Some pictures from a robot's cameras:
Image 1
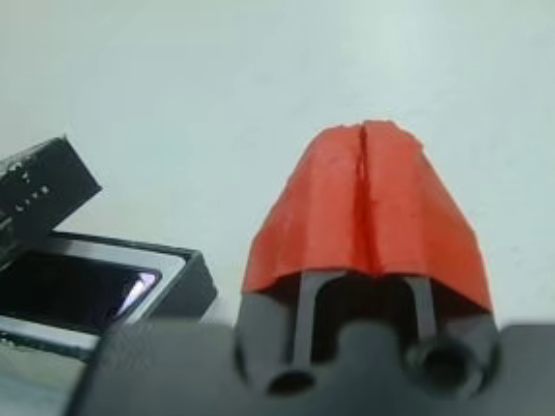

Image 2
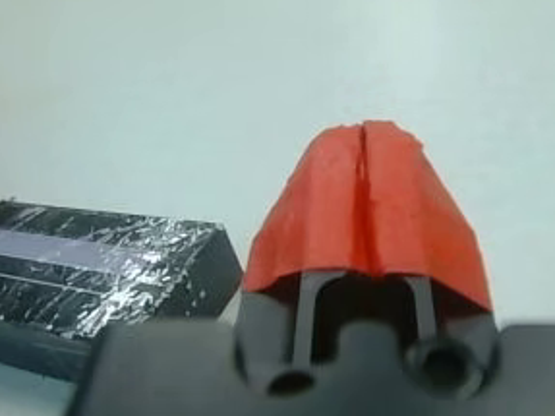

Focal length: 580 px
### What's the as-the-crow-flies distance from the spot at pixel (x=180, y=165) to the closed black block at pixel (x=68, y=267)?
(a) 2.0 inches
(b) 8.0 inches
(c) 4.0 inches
c

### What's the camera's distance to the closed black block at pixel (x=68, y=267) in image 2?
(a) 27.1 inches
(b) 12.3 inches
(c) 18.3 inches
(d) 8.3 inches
d

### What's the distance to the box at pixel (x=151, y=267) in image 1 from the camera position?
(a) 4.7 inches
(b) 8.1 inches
b

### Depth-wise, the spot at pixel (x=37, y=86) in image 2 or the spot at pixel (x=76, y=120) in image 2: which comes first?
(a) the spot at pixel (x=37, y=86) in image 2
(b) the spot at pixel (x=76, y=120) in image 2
b

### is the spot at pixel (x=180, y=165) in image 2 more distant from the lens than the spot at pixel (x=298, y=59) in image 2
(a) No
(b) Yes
a

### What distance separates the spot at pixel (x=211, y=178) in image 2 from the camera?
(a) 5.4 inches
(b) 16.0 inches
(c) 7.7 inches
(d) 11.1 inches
d

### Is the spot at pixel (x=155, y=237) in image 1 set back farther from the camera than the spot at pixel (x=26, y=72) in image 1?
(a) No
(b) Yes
a

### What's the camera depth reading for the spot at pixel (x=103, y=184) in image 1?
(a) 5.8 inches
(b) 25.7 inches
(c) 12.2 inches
c

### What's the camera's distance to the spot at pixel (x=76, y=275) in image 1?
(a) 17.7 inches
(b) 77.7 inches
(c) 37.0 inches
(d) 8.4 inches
d

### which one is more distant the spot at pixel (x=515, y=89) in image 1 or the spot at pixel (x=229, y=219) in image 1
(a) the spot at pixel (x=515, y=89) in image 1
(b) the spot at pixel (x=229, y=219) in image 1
a

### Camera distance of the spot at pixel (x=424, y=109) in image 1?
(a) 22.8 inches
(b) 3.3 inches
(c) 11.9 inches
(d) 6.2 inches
c

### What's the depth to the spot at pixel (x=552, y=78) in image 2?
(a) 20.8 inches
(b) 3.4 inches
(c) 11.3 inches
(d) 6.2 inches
c

